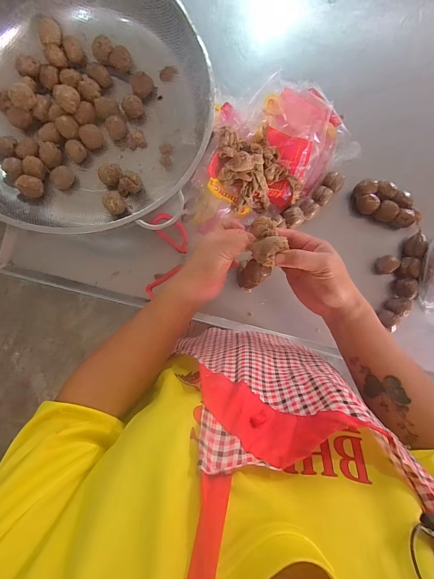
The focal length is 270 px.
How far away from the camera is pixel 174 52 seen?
44.0 cm

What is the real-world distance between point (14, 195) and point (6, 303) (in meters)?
1.069

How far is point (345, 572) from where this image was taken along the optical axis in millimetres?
143

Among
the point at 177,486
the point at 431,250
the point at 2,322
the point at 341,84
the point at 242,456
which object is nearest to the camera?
the point at 177,486

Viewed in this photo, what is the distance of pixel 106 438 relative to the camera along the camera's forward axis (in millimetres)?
267

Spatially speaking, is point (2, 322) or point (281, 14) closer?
point (281, 14)

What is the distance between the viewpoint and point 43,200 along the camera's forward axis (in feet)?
1.506

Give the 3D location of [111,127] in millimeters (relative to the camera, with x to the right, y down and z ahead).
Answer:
(-176, -272, 457)

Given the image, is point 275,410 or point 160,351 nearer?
point 275,410

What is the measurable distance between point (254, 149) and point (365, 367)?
1.195 ft

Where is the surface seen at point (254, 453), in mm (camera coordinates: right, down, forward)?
(27, 119, 197)

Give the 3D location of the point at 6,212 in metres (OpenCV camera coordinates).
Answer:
(-0.312, -0.115, 0.405)

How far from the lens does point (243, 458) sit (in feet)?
0.633

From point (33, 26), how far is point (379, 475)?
0.728 metres

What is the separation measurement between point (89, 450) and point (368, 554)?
216 millimetres

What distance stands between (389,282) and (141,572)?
539 mm

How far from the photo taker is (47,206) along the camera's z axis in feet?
1.506

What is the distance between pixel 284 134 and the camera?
1.503 ft

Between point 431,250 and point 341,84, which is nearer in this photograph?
point 431,250

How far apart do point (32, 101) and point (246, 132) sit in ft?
1.121

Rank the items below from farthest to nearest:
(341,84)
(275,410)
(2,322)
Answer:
(2,322), (341,84), (275,410)

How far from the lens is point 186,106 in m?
0.462

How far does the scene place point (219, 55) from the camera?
1.642 feet
